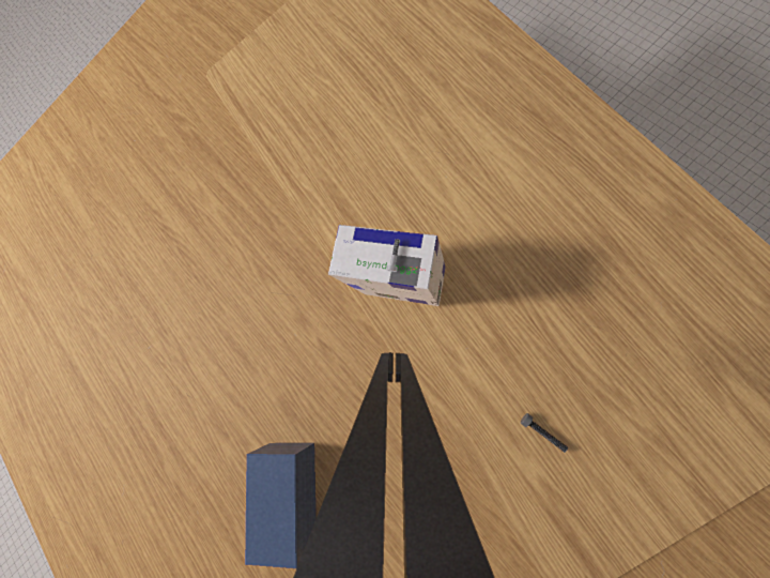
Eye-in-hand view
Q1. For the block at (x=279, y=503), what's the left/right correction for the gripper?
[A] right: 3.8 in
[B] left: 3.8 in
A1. [B] left: 3.8 in

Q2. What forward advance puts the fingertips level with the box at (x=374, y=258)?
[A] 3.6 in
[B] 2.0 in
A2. [A] 3.6 in

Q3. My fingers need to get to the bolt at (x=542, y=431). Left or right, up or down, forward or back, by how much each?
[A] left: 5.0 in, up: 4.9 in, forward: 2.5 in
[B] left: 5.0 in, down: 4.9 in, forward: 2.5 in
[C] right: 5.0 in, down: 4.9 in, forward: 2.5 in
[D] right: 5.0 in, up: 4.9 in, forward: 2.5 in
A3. [C] right: 5.0 in, down: 4.9 in, forward: 2.5 in

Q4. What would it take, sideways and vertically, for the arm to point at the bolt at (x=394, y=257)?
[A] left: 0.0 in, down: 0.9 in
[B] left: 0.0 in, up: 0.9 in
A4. [B] left: 0.0 in, up: 0.9 in

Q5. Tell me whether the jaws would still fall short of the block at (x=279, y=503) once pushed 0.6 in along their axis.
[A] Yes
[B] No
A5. [A] Yes

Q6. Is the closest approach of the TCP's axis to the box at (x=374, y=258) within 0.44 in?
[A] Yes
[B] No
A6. [B] No

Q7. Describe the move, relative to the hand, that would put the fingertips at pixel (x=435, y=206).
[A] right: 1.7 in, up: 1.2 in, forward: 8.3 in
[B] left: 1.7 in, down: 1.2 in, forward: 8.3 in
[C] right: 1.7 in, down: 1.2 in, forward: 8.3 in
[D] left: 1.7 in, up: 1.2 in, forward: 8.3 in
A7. [A] right: 1.7 in, up: 1.2 in, forward: 8.3 in

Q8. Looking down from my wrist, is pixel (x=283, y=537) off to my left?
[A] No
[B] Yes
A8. [B] Yes

